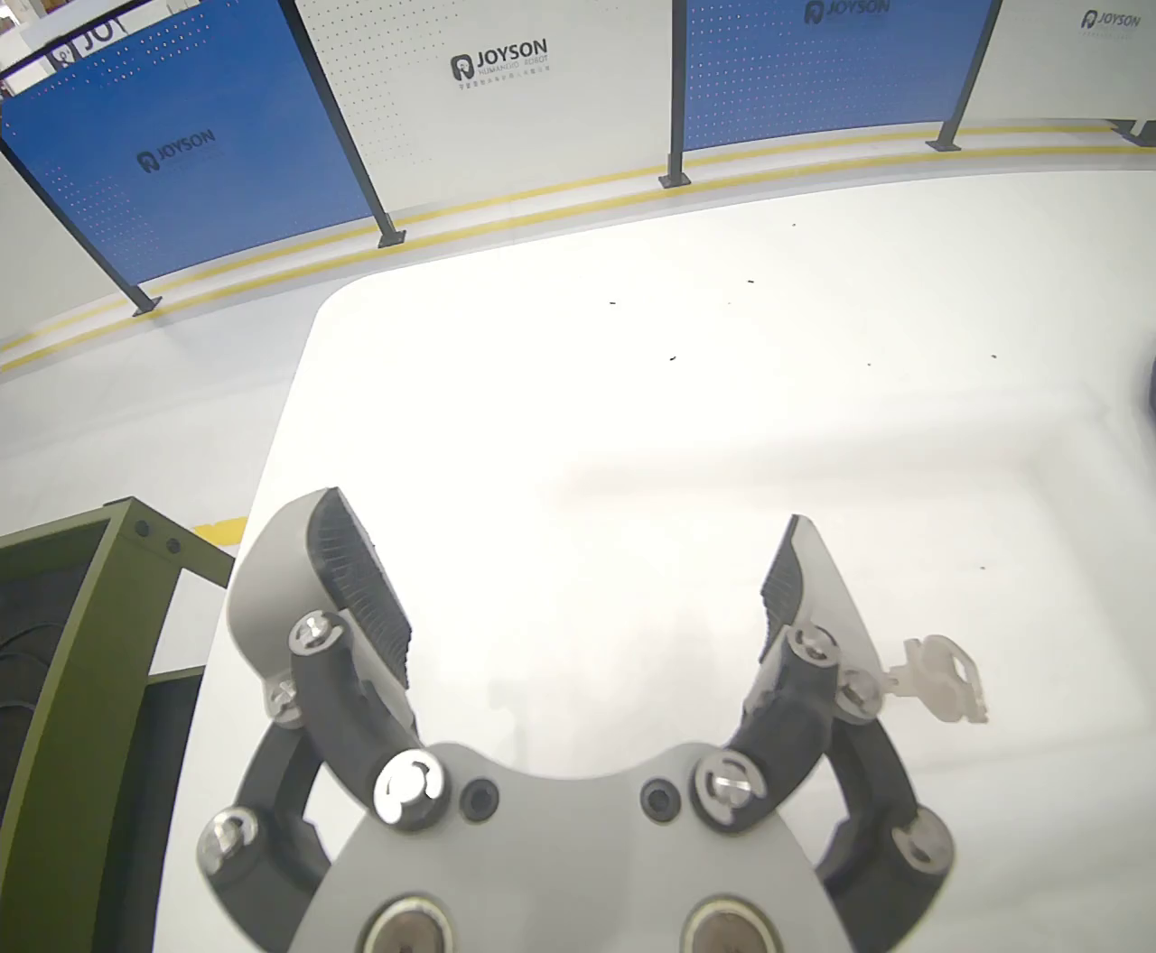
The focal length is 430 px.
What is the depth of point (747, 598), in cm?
17.5
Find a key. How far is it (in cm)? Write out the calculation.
Pixel: (938, 679)
Edge pixels: (906, 659), (984, 700)
Size in pixels = √((984 - 906)² + (700 - 659)²) = 88 px
Real size ≈ 2.8 cm
Depth = focal length · real size / size in pixels = 430 · 2.8 / 88 = 13.7 cm
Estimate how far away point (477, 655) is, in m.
0.179
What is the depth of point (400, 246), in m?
2.161
